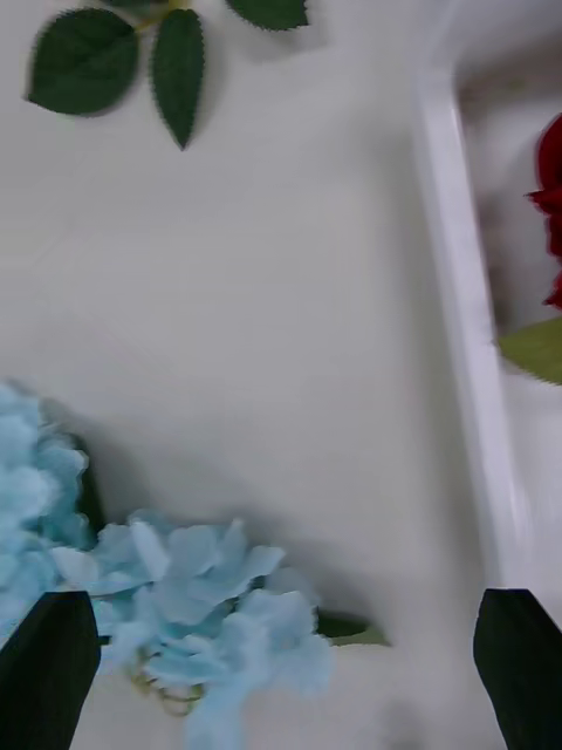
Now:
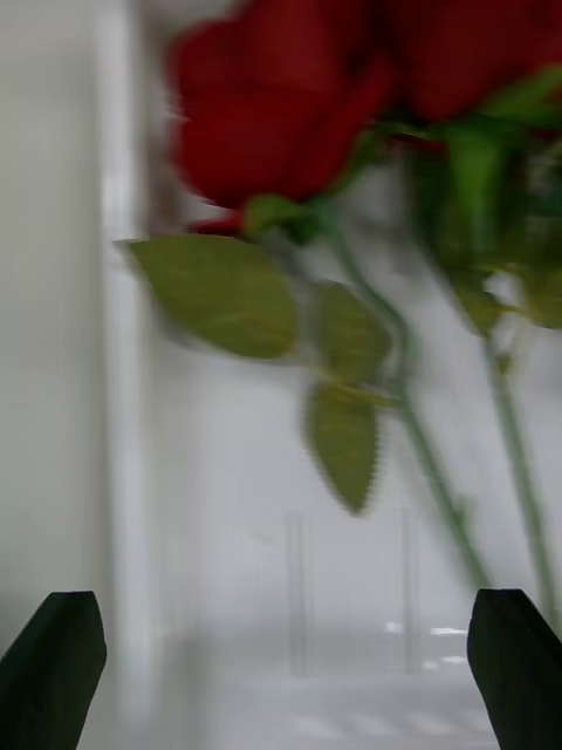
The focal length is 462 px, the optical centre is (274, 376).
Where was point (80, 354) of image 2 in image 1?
[423, 393]
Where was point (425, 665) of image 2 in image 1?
out of view
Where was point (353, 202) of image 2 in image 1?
out of view
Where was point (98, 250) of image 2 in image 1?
[427, 302]
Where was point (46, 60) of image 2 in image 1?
[348, 132]
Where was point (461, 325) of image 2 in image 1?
out of view
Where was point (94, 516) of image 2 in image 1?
[452, 516]
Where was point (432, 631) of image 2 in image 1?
out of view
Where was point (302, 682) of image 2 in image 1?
out of view
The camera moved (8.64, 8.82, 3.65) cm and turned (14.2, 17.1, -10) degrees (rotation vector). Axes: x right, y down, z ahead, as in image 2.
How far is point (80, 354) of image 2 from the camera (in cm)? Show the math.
Match in image 1: (423, 393)
Lens distortion: small
With the camera's turn undone = (423, 393) rotated by (-14.2, -17.1, 10) degrees = (268, 522)
Shift in x = 268 - 80 = 188 px
Pixels from centre = 268 - 274 = -6 px
Depth = (focal length * move right - pixels from centre * move ahead) / shift = (462 * 8.64 - (-6) * 3.65) / 188 = (3991.68 - (-21.9)) / 188 = 4013.58 / 188 = 21.3 cm
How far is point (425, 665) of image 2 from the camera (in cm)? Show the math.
Match in image 1: out of view, so can't triangulate
Estimated depth: about 20.6 cm
